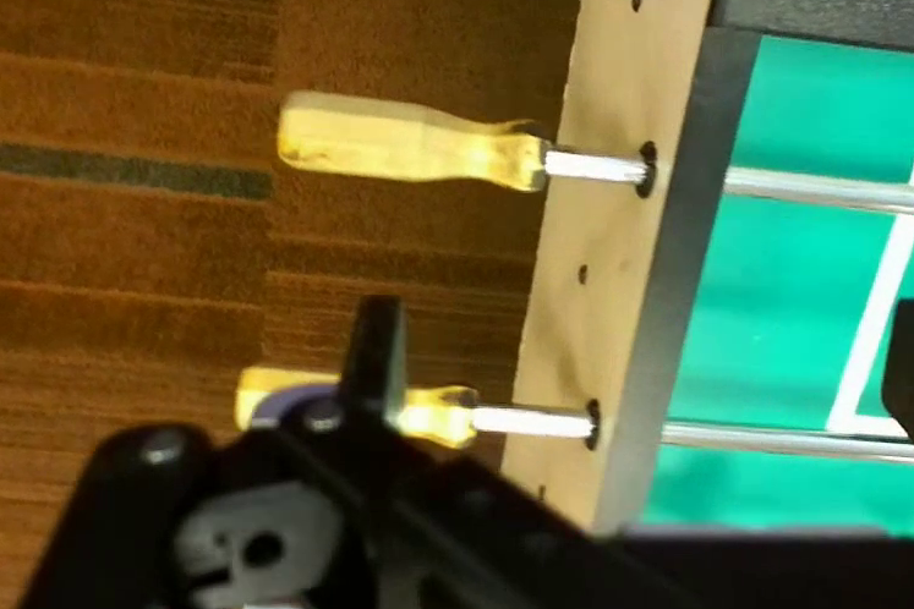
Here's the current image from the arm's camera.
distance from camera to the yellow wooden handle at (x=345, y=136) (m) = 0.41
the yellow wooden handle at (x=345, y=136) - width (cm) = 4
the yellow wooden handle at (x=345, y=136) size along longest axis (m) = 0.12
